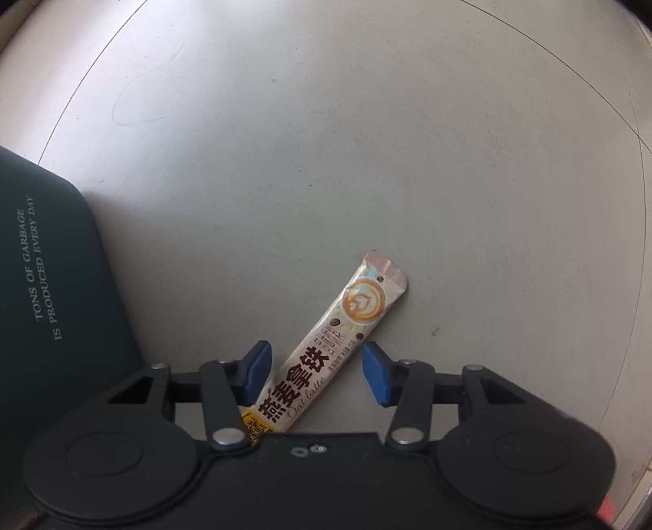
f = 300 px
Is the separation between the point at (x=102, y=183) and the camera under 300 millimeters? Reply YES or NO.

YES

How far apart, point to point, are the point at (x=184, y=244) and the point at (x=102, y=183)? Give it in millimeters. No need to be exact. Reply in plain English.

Between the point at (x=184, y=244) and the point at (x=102, y=183), the distance is 88 millimeters.

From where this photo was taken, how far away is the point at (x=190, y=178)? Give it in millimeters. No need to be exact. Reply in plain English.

The point at (x=190, y=178) sits 171 millimeters from the camera.

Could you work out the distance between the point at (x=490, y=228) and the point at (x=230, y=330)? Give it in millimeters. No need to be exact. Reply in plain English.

The actual distance between the point at (x=490, y=228) and the point at (x=230, y=330) is close to 164 millimeters.

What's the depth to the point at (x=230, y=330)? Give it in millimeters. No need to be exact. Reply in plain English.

Along the camera's viewing axis, the point at (x=230, y=330) is 171 millimeters out.

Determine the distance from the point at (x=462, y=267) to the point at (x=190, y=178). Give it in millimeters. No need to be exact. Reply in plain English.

Measured point to point, the point at (x=462, y=267) and the point at (x=190, y=178) are 169 millimeters apart.

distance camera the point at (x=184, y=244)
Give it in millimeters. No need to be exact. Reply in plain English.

The camera's distance to the point at (x=184, y=244) comes out to 172 millimeters.

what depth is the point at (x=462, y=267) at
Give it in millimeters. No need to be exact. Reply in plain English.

The estimated depth of the point at (x=462, y=267) from the camera is 162 millimeters.

